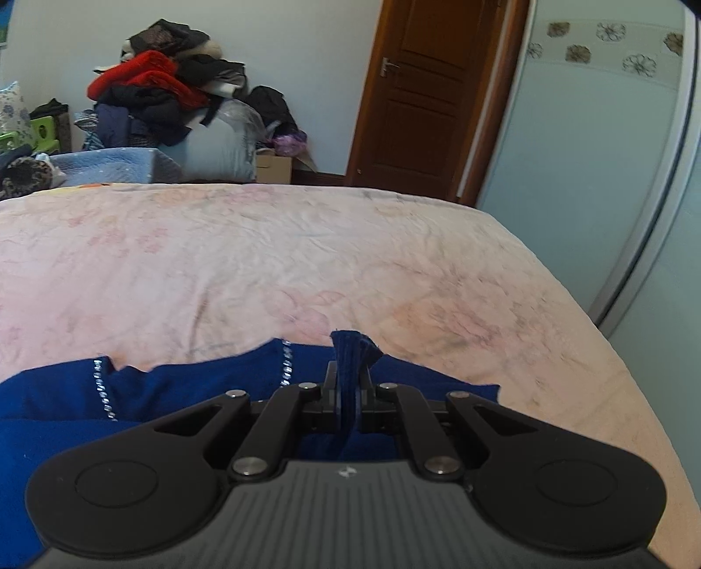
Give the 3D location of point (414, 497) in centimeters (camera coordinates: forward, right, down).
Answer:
(5.1, 1.2, 3.8)

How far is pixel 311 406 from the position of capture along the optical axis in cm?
9.8

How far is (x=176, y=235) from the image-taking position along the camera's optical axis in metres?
0.403

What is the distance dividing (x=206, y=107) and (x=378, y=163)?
3.974 feet

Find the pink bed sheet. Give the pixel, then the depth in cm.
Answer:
[307, 254], 41.3 cm

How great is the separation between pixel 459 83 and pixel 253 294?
230.3 centimetres

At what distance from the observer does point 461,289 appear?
1.333 ft

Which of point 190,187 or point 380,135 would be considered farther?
point 380,135

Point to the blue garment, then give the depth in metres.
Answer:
[184, 394], 0.222 metres

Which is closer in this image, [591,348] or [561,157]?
[591,348]

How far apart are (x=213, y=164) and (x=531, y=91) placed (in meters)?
1.503

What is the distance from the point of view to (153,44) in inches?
43.94

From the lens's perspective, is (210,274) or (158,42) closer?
(210,274)

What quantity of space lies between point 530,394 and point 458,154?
7.587ft

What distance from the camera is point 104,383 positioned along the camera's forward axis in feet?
0.651

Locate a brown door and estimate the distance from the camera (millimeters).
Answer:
[430,96], 1921 millimeters

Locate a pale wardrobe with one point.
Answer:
(614,153)

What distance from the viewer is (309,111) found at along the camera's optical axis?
193.0 centimetres

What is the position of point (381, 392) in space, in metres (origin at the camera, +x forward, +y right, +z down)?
(0.104, 0.011, 0.033)

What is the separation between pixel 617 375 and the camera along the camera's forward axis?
319 mm

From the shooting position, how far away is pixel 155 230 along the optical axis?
40.3cm
